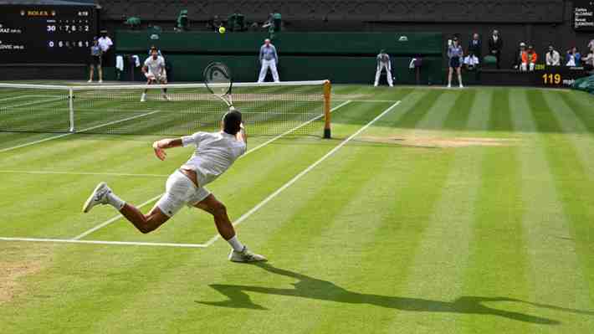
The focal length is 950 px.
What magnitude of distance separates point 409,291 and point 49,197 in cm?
757

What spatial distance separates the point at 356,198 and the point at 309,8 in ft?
124

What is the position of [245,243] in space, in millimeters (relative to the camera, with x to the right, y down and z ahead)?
(-654, 967, 12102)

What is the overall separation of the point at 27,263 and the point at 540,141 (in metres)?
15.6

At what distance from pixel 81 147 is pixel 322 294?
1350 cm

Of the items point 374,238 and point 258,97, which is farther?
point 258,97

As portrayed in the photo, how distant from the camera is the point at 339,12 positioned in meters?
51.8

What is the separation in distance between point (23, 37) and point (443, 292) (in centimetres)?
4078

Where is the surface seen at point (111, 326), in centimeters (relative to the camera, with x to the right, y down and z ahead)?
(-167, 143, 859)

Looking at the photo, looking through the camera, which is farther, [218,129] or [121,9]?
[121,9]

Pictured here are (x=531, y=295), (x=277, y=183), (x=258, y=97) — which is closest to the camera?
(x=531, y=295)

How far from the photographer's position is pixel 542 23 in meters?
50.4

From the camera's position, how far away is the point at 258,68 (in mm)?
47500

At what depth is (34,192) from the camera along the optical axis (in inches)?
621

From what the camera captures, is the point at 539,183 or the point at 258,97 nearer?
the point at 539,183

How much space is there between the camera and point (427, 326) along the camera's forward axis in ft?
28.5

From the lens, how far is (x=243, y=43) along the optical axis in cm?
4781

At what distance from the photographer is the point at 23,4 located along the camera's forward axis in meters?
46.7

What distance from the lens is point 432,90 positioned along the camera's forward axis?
41.8 metres

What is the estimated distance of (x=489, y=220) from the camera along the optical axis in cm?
1359

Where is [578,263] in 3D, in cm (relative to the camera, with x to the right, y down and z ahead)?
(327, 112, 1105)

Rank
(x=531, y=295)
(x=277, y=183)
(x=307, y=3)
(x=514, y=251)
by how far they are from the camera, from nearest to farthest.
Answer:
(x=531, y=295) < (x=514, y=251) < (x=277, y=183) < (x=307, y=3)

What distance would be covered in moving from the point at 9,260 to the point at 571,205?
852 centimetres
